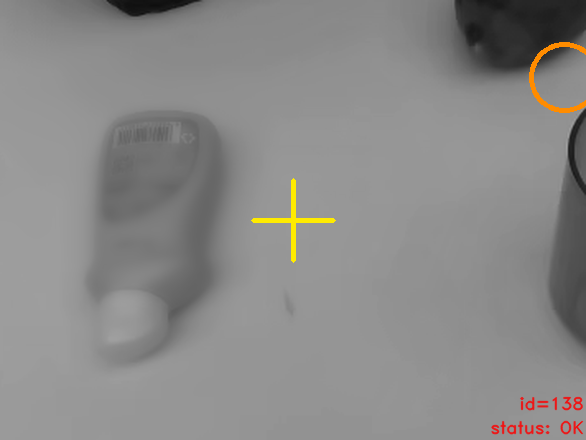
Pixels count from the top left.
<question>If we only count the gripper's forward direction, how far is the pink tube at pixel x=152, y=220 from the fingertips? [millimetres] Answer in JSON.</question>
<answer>{"value_mm": 259}</answer>
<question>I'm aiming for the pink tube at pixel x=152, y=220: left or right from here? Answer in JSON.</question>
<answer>{"value": "left"}</answer>
